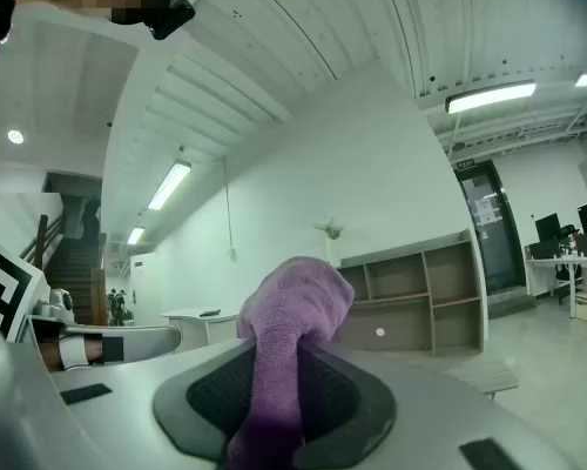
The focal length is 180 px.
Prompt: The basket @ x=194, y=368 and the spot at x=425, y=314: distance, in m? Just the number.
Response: no basket in this image

Prompt: Locate the cloth with one point.
Response: x=288, y=343

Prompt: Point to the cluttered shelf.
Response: not in this picture

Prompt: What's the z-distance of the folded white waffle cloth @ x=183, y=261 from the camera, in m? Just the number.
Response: not in this picture

Prompt: What distance separates the spot at x=319, y=149 from the spot at x=299, y=158, in m? Just the number.
Response: 0.19

Prompt: Point to the shelf, then give the depth in m.
Response: x=429, y=291, 0.77 metres

Prompt: Depth reading at the spot at x=217, y=121, in m? Just the number.
Response: 1.63

